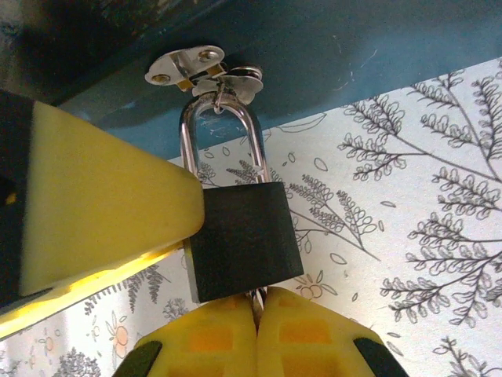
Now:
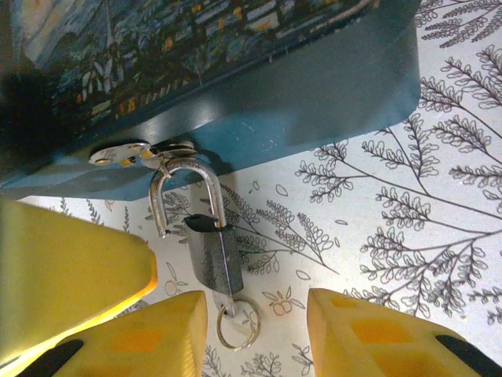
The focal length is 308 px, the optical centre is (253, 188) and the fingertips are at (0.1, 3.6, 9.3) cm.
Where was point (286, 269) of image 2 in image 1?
[319, 250]
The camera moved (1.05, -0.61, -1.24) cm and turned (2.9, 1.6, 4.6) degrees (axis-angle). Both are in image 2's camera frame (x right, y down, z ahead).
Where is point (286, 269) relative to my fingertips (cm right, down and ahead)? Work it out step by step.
In image 1: (319, 250)
Lens distortion: small
Without the rotation = (319, 250) rotated by (-2.9, -1.6, -4.6) degrees = (316, 261)
Shift in x = 316 - 286 = 30 px
Pixels from centre = 316 - 253 = 63 px
Depth = (focal length * move right - pixels from centre * move ahead) / shift = (308 * 1.05 - 63 * (-1.24)) / 30 = (323.4 - (-78.12)) / 30 = 401.52 / 30 = 13.4 cm
Right of the camera = (x - centre x) * depth / focal length = (286 - 253) * 13.4 / 308 = 1.4 cm
Down from the camera = (y - centre y) * depth / focal length = (269 - 188) * 13.4 / 308 = 3.5 cm
Offset = (right, down, depth) - fingertips = (1.4, 3.5, 13.4) - (0.1, 3.6, 9.3) = (1.3, -0.1, 4.1) cm
Between the fingers? no
